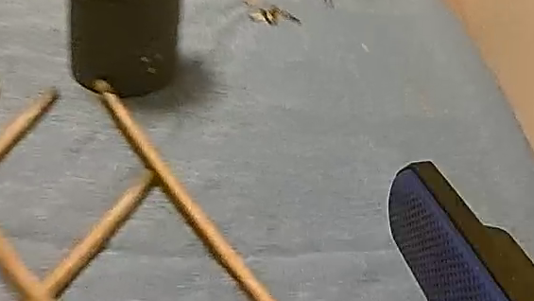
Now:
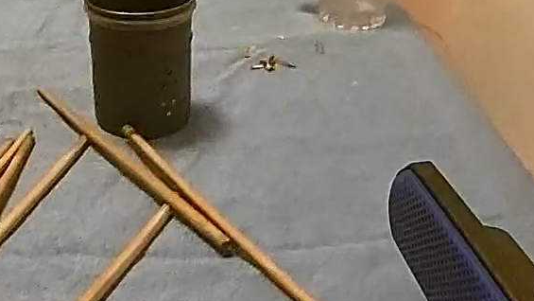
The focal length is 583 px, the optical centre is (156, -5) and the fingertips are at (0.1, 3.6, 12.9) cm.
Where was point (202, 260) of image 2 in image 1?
[172, 260]
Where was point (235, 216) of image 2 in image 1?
[215, 205]
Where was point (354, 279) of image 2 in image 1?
[343, 300]
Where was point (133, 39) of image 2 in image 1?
out of view
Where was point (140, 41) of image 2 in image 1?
out of view
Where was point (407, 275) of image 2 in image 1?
[404, 283]
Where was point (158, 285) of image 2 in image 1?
[117, 290]
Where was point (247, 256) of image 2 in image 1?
[223, 261]
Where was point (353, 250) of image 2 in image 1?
[345, 260]
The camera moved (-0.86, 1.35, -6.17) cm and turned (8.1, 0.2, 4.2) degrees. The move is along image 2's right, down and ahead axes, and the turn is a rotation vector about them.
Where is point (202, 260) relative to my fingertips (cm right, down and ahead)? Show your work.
Match in image 1: (172, 260)
Lens distortion: large, but it has little effect on this depth
Corrected for the turn = (172, 260) rotated by (-8.1, -0.2, -4.2) degrees = (195, 365)
Disparity in y = 365 − 260 = 105 px
Pixels from centre = 365 − (-5) = 370 px
Depth = (focal length × move down − pixels from centre × move ahead) ÷ disparity = (583 × 1.35 − 370 × (-6.17)) ÷ 105 = (787.05 − (-2282.9)) ÷ 105 = 3069.95 ÷ 105 = 29.2 cm
Right of the camera ≈ 2.5 cm
Down from the camera ≈ 14.3 cm
Offset = (right, down, depth) − fingertips = (2.5, 14.3, 29.2) − (0.1, 3.6, 12.9) = (2.4, 10.7, 16.3) cm
Between the fingers? no
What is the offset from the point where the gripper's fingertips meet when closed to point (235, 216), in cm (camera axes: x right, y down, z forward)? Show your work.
Match in image 1: (215, 205)
Lens distortion: large, but it has little effect on this depth
Corrected for the turn = (215, 205) rotated by (-8.1, -0.2, -4.2) degrees = (236, 298)
Disparity in y = 298 − 216 = 82 px
Pixels from centre = 298 − (-5) = 303 px
Depth = (focal length × move down − pixels from centre × move ahead) ÷ disparity = (583 × 1.35 − 303 × (-6.17)) ÷ 82 = (787.05 − (-1869.51)) ÷ 82 = 2656.56 ÷ 82 = 32.4 cm
Right of the camera ≈ 4.7 cm
Down from the camera ≈ 13.0 cm
Offset = (right, down, depth) − fingertips = (4.7, 13.0, 32.4) − (0.1, 3.6, 12.9) = (4.6, 9.4, 19.5) cm
Between the fingers? no
